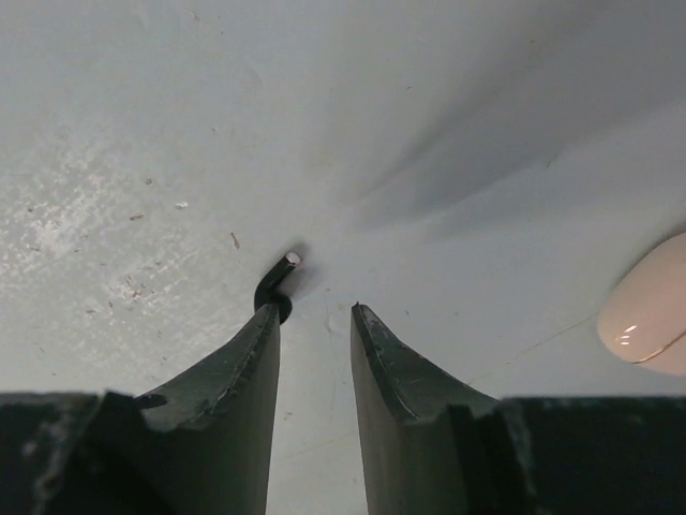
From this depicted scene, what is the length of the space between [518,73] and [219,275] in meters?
0.12

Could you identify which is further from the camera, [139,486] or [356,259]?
[356,259]

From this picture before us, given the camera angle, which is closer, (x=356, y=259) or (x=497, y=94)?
(x=497, y=94)

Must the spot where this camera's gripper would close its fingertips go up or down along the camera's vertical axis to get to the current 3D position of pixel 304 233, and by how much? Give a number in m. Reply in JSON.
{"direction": "up", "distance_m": 0.026}

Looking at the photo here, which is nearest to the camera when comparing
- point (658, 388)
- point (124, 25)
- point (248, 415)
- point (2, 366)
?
point (248, 415)

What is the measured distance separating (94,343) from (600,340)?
0.22m

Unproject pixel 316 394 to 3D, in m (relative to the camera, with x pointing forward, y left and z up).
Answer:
(0.223, 0.013, -0.066)

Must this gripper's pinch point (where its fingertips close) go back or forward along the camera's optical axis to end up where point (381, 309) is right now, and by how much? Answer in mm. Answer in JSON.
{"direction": "forward", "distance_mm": 36}

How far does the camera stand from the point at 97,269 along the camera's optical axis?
0.602ft

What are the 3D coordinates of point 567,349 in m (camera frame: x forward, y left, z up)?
(0.191, -0.091, -0.037)

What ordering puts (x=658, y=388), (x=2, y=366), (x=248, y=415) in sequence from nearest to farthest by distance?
(x=248, y=415) → (x=658, y=388) → (x=2, y=366)

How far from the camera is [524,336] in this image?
18.8 centimetres

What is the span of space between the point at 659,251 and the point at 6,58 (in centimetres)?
21.2

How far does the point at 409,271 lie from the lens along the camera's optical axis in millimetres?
173

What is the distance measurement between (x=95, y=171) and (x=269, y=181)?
6.2 centimetres

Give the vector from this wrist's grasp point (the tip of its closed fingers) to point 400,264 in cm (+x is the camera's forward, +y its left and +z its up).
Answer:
(2.1, -3.0, 1.5)

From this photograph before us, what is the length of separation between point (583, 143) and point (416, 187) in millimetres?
50

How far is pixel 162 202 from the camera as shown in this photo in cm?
16.1

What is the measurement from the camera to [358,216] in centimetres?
15.9

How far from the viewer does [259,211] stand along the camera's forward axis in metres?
0.16

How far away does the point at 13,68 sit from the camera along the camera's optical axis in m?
0.14

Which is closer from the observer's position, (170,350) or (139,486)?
(139,486)

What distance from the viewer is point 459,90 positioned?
5.19 inches

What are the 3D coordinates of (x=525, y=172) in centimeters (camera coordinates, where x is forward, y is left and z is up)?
(14.5, -5.6, 2.6)

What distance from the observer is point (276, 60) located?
0.425 feet

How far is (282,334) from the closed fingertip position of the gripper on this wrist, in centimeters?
5.5
